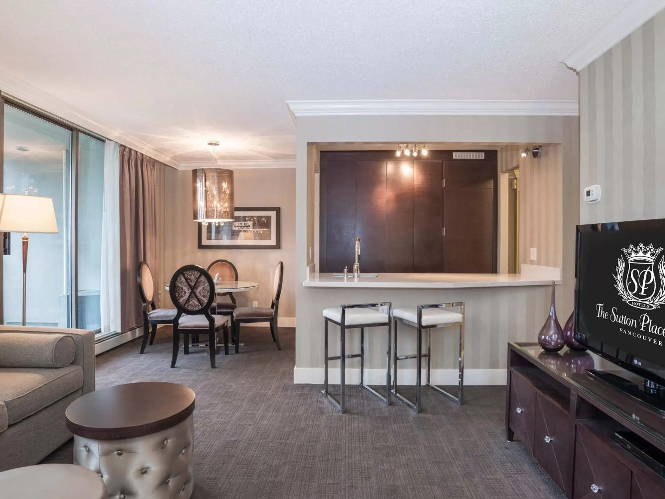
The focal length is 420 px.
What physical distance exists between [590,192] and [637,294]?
3.27ft

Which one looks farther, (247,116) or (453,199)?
(453,199)

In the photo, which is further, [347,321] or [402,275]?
[402,275]

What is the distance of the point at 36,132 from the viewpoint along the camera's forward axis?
12.5 ft

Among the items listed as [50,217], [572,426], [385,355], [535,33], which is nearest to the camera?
[572,426]

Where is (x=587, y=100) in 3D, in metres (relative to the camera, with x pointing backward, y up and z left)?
(-2.58, 0.91, -1.56)

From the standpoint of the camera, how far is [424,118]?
3.67 meters

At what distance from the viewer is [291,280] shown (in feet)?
20.7

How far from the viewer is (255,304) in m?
6.23

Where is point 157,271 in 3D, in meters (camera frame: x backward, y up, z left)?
(-5.98, -0.31, 2.50)

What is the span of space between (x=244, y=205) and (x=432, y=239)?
2.80m

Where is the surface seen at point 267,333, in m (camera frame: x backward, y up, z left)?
(-5.92, -1.18, 0.92)

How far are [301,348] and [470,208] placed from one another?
9.73ft

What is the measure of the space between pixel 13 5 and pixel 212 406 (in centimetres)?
276

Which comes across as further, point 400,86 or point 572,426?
point 400,86

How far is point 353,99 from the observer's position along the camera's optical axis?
3.53 m

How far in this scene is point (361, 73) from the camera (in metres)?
2.98

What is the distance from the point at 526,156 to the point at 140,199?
4.48 metres

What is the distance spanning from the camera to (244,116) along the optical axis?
4072 mm

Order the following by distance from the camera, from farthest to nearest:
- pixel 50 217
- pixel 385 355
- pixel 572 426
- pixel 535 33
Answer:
pixel 385 355 > pixel 50 217 > pixel 535 33 > pixel 572 426

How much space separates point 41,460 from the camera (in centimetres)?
228

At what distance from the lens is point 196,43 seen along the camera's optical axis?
2548 mm

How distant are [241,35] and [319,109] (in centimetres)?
128
